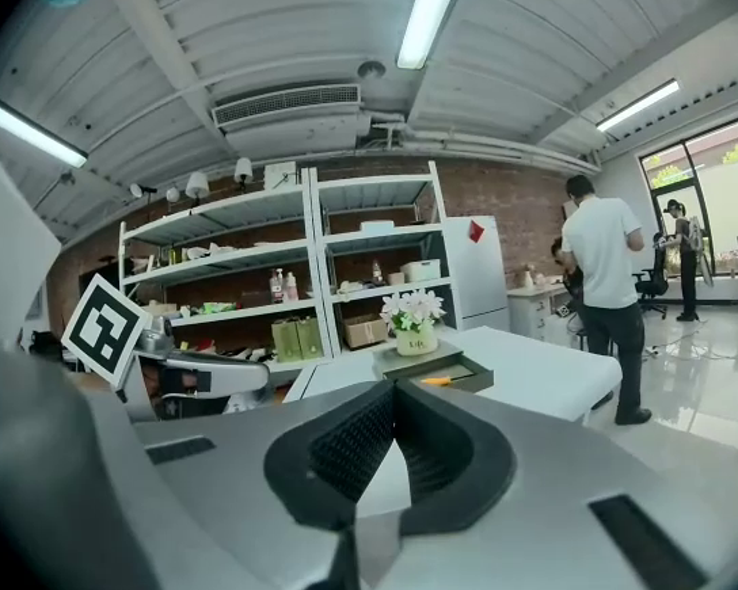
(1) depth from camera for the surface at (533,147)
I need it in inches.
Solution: I'd estimate 69.0 inches.
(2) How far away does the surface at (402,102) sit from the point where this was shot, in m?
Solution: Estimated at 1.577 meters.
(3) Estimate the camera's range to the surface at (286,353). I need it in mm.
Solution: 1424 millimeters.
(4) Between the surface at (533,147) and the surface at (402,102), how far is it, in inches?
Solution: Just about 71.4 inches.
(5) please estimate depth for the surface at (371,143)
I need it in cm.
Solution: About 190.6 centimeters.
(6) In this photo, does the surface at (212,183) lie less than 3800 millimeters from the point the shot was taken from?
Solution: yes
